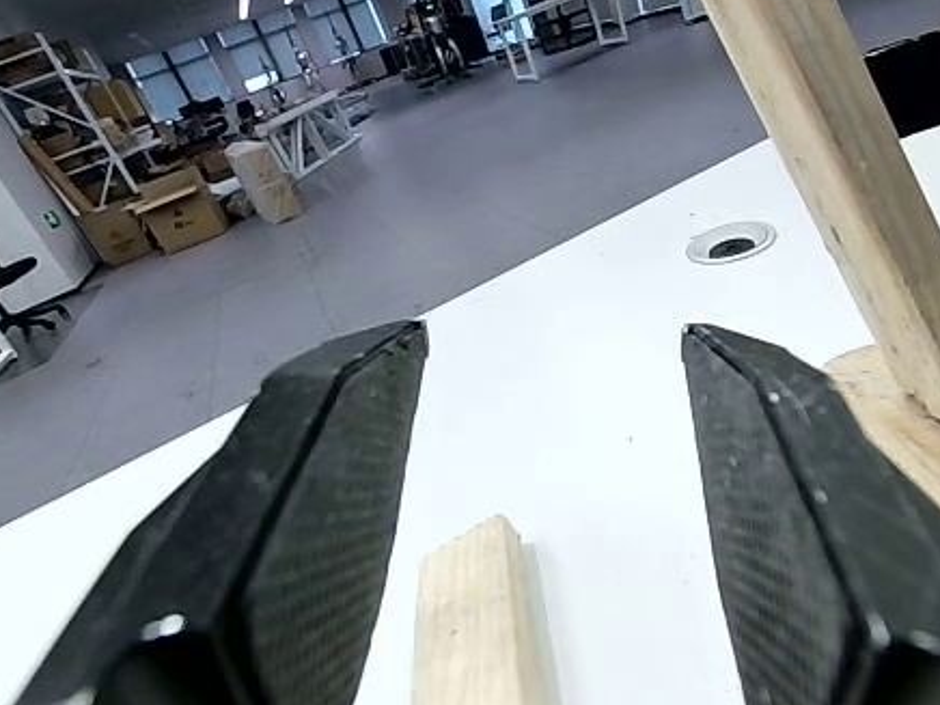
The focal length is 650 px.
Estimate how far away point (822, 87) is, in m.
0.163
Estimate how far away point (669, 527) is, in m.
0.246
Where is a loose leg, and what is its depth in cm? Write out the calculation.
Position in the image: (486, 667)
Edge pixels: (415, 654), (553, 654)
Size in the image = 553 - 415 = 138 px
Physical size ≈ 4.5 cm
Depth = focal length × physical size / size in the image = 650 × 4.5 / 138 = 21.2 cm
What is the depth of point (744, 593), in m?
0.073
